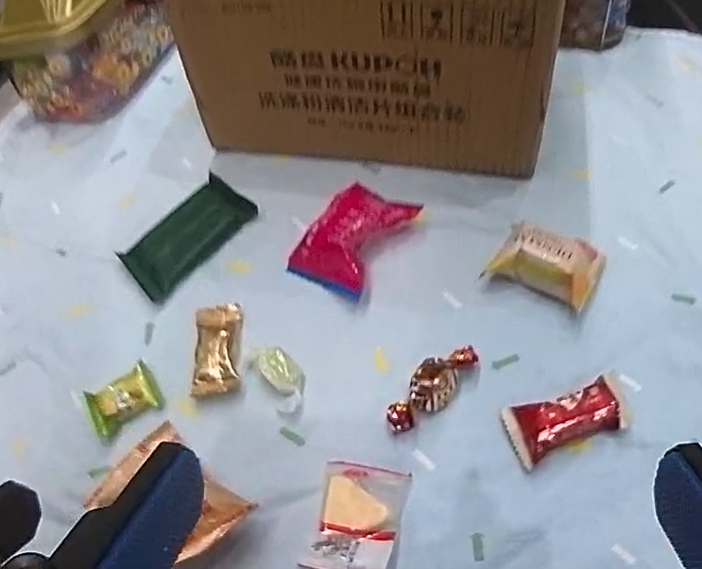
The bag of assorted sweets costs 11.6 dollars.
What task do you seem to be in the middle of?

Picking up wrapped snacks

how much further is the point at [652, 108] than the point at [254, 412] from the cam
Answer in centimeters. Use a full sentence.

How much farther the point at [652, 108] is than the point at [254, 412] from the camera: 9.3 cm.

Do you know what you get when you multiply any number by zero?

Multiplying any number by zero gives zero.

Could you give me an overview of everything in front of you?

Several individually wrapped sweets and snacks in various colours are spread over a pale blue cloth with a confetti-like pattern. Behind them stands a box with dark printing, and part of a clear container with a gold-coloured lid is visible at the upper left. Dark gripper fingers show at the bottom edges of the view.

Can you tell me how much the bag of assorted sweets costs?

11.6 dollars

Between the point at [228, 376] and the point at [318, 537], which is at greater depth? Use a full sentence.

Comparing the point at [228, 376] with the point at [318, 537], the object at greater depth is the point at [228, 376].

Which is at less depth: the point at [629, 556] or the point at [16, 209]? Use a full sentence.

Of the point at [629, 556] and the point at [16, 209], the lower depth value goes to the point at [629, 556].

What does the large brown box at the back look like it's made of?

It looks like it's made of cardboard.

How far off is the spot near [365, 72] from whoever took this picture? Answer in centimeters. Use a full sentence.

Along the camera's viewing axis, the spot near [365, 72] is 32.4 cm out.

